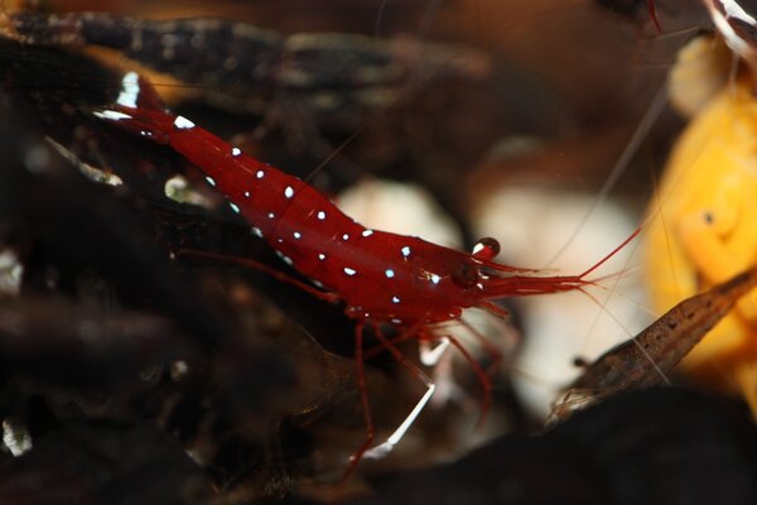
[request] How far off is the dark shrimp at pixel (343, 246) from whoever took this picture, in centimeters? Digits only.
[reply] 4.2
